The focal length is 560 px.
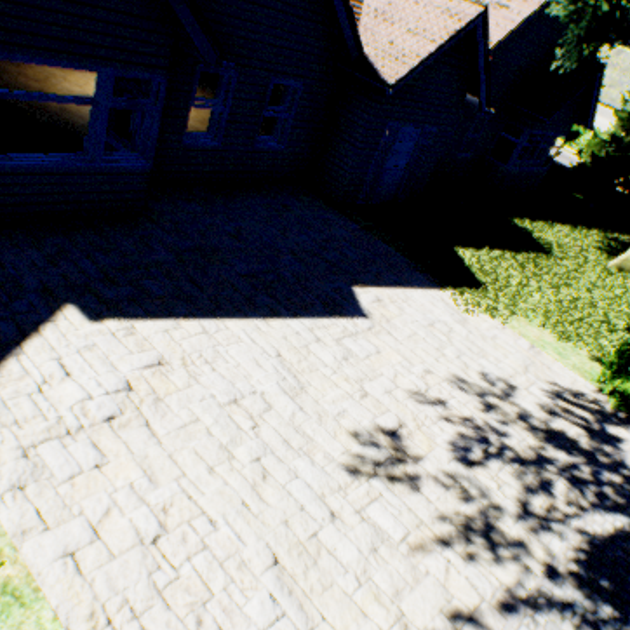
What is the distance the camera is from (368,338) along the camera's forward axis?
965cm

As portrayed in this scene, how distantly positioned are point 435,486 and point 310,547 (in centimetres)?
213

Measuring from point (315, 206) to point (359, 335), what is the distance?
5580 millimetres

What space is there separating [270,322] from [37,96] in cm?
469

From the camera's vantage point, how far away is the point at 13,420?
585cm

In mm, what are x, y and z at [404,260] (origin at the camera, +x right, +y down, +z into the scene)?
(2116, -1276, 13203)

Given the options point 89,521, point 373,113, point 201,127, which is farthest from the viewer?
point 201,127

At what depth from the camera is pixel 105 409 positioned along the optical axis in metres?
6.38

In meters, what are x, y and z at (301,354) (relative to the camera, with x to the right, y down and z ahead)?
(-0.20, 0.62, 8.60)

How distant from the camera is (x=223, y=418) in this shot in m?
6.89

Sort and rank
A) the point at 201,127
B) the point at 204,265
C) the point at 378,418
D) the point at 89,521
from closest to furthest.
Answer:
the point at 89,521
the point at 378,418
the point at 204,265
the point at 201,127

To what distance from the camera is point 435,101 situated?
1542cm

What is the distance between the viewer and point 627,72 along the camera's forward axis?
164 ft

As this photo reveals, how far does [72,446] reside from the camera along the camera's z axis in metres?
5.82

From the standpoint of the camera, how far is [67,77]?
16.2 metres

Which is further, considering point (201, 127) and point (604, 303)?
point (201, 127)

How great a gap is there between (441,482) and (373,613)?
2.28 m

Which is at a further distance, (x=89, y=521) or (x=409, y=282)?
(x=409, y=282)

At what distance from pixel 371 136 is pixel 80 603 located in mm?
12383

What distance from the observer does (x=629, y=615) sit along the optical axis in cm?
631

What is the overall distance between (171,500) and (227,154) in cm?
905

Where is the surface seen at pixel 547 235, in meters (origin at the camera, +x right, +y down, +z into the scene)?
(8.07, -2.73, 19.43)

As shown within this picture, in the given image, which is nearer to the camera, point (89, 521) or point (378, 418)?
point (89, 521)
